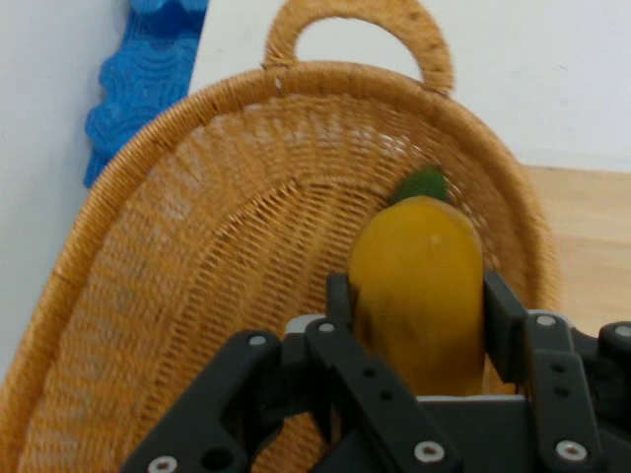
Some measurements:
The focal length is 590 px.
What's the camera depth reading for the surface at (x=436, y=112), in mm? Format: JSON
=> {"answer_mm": 324}
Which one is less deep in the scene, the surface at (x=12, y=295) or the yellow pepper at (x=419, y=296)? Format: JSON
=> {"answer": "yellow pepper at (x=419, y=296)"}
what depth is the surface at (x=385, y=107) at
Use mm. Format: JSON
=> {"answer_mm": 349}
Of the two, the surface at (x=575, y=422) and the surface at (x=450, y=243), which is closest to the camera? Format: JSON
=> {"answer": "surface at (x=575, y=422)"}
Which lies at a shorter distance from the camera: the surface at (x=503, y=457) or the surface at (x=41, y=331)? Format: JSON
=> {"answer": "surface at (x=503, y=457)"}
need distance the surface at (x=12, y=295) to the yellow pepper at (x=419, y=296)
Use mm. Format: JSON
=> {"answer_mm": 443}
